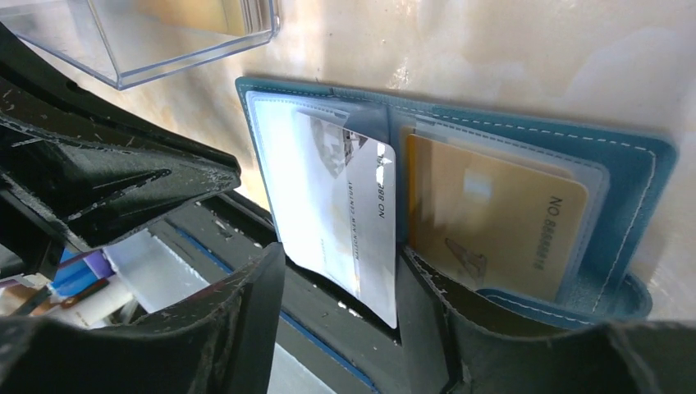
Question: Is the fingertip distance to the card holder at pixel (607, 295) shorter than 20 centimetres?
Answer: Yep.

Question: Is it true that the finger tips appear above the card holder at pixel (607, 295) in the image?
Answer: Yep.

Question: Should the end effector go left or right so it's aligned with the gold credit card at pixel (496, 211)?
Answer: The answer is right.

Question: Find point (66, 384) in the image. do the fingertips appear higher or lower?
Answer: In the image, the fingertips appear higher than point (66, 384).

